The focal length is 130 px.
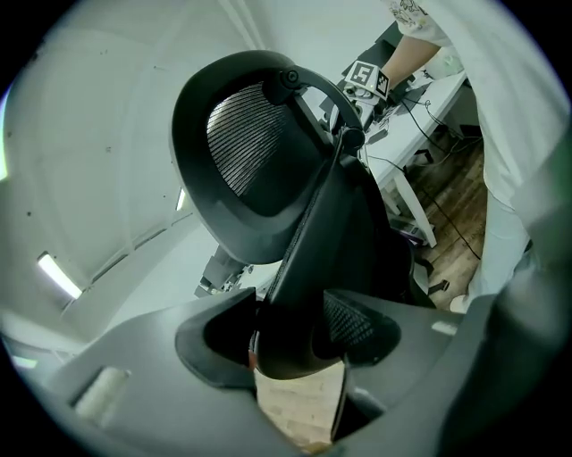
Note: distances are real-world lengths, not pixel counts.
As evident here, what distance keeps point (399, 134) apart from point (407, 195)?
0.297 meters

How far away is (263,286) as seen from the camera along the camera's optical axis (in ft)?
2.988

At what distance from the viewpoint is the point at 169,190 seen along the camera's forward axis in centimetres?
263.5

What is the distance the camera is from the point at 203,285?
190.3 cm

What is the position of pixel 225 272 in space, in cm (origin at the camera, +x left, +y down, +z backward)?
(69.2, 52.5, -139.4)

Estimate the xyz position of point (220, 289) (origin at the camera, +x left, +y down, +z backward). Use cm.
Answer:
(92.6, 88.1, -165.4)

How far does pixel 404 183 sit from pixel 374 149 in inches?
10.46

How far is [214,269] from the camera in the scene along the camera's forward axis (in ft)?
4.660

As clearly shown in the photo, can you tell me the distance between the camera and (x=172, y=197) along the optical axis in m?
2.919

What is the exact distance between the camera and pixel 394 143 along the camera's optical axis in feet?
1.508

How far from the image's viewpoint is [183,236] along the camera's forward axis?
11.140 feet

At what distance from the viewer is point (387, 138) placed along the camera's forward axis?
524 mm

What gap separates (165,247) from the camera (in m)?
2.820

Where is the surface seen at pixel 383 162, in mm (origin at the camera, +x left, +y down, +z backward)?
(-417, -278, -478)
